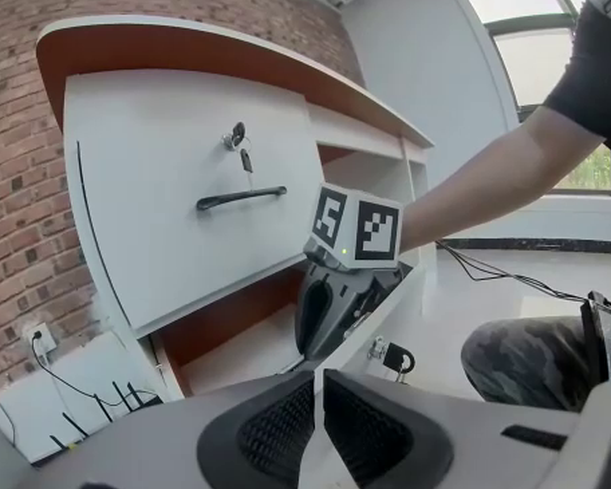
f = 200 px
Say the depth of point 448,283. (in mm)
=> 993
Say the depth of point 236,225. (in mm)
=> 224
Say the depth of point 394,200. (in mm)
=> 759
